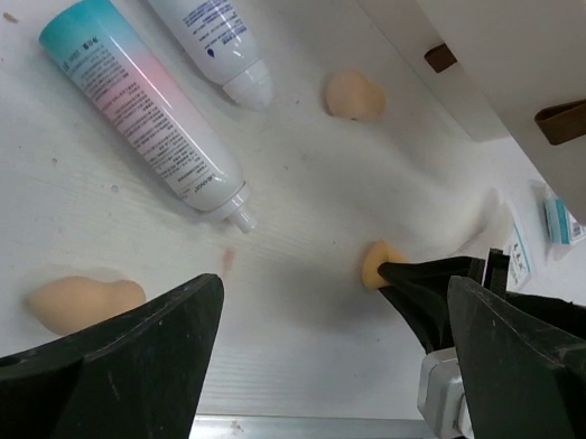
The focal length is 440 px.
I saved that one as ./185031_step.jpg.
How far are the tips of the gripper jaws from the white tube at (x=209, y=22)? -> 207 mm.
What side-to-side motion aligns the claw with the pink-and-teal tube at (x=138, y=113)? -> Left by 114 mm.
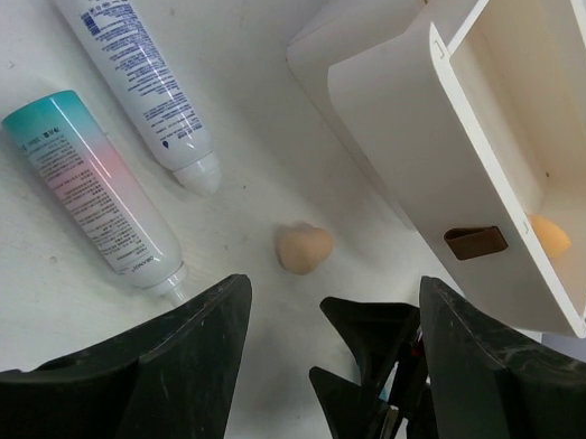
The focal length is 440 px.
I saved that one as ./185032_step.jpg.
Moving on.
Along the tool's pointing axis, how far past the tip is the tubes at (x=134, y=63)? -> 186 mm.
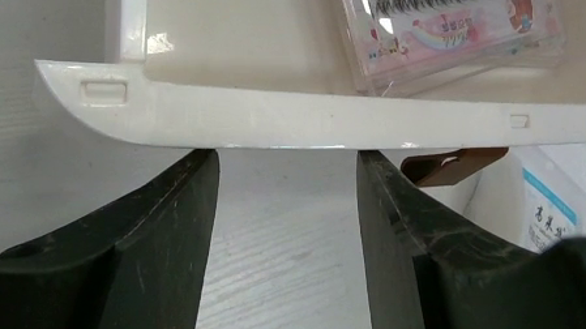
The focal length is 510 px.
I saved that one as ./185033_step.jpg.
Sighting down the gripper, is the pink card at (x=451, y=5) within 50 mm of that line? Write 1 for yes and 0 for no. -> 0
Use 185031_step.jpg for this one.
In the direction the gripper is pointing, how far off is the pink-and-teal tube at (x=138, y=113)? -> 125 mm.
